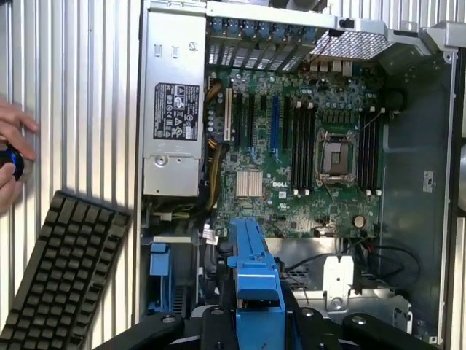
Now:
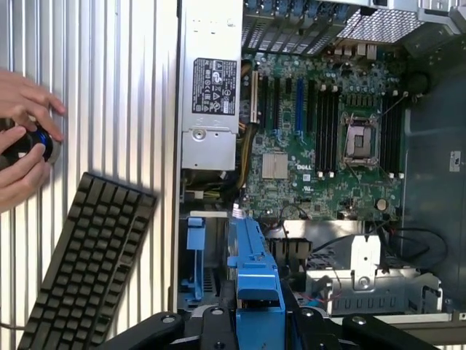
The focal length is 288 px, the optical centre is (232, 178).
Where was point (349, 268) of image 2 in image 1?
[321, 289]
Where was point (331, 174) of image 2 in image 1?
[306, 192]
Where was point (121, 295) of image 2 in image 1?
[93, 315]
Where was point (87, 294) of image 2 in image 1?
[58, 314]
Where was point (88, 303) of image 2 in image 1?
[59, 323]
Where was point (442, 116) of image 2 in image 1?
[416, 134]
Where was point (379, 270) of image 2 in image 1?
[352, 291]
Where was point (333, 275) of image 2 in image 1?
[304, 296]
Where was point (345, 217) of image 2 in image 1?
[321, 235]
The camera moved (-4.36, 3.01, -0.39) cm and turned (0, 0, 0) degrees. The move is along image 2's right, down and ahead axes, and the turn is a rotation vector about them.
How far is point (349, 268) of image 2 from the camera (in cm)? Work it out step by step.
Same point in image 1: (321, 289)
Lens distortion: small
Without the rotation = (321, 289) rotated by (0, 0, 0) degrees = (321, 289)
Parallax in x = 321 - 349 = -28 px
Pixels from centre = 321 - 232 = 89 px
Depth = (focal length * move right - pixels from centre * move ahead) / parallax = (288 * (-4.36) - 89 * (-0.39)) / (-28) = (-1255.68 - (-34.71)) / (-28) = -1220.97 / (-28) = 43.6 cm
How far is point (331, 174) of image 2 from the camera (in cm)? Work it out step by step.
Same point in image 1: (306, 192)
Lens distortion: small
Without the rotation = (306, 192) rotated by (0, 0, 0) degrees = (306, 192)
Parallax in x = 306 - 331 = -25 px
Pixels from centre = 306 - 232 = 74 px
Depth = (focal length * move right - pixels from centre * move ahead) / parallax = (288 * (-4.36) - 74 * (-0.39)) / (-25) = (-1255.68 - (-28.86)) / (-25) = -1226.82 / (-25) = 49.1 cm
